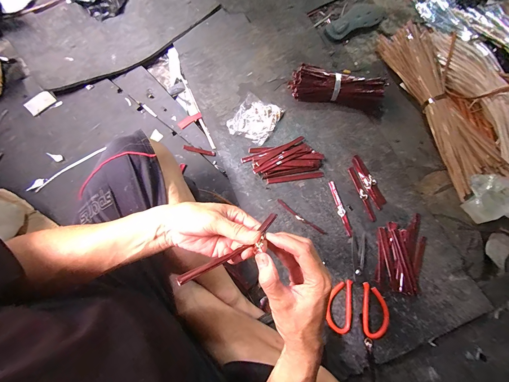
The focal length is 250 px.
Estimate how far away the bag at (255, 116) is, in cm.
69.5
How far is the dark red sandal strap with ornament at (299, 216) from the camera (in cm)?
62.1
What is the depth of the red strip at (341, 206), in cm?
63.1
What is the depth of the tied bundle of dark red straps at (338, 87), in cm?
70.0
